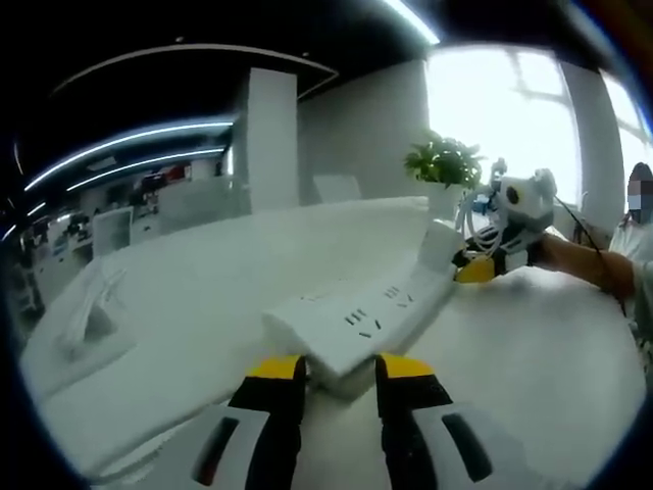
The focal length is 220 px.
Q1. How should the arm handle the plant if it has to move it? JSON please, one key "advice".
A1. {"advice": "Grip the pot rather than the leaves, keep it upright and move it slowly."}

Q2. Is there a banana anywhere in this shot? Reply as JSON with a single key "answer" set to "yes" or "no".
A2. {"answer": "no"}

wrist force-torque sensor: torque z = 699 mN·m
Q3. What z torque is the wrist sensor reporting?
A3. The wrist sensor reports a z torque of 699 mN·m.

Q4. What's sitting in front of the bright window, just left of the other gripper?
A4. It's a leafy green plant in a white pot.

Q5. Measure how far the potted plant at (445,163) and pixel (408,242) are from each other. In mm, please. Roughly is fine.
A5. 525 mm

